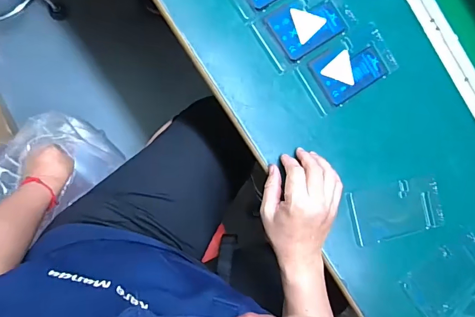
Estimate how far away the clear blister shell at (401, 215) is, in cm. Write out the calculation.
Opposite edges: (351, 221), (439, 198)
Physical size ~ 12.1 cm
Size in the image = sqrt((439 - 351)**2 + (221 - 198)**2) = 91 px
Focal length ~ 390 px
Distance = focal length * physical size / size in the image = 390 * 12.1 / 91 = 51.9 cm
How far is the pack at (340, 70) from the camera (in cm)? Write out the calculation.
Opposite edges: (310, 93), (385, 44)
Physical size ~ 11.7 cm
Size in the image = sqrt((385 - 310)**2 + (93 - 44)**2) = 90 px
Distance = focal length * physical size / size in the image = 390 * 11.7 / 90 = 50.7 cm
